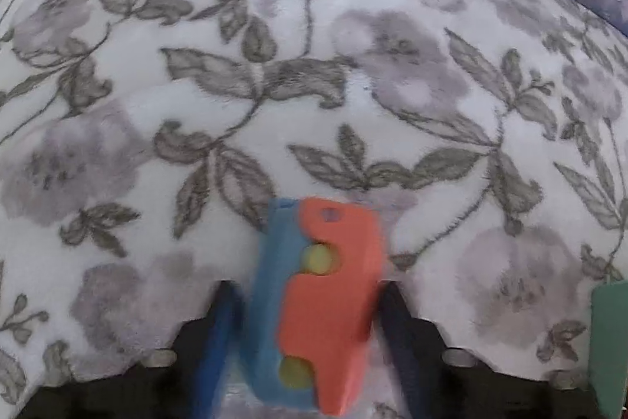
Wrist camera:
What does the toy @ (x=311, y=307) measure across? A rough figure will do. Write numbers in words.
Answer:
thirty-nine millimetres
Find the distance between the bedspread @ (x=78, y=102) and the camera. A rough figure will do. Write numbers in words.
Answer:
one hundred forty-three millimetres
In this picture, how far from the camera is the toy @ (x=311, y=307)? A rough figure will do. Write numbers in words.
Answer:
one hundred seven millimetres
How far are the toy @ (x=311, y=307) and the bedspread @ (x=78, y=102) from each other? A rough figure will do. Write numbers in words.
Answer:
one hundred thirty-nine millimetres
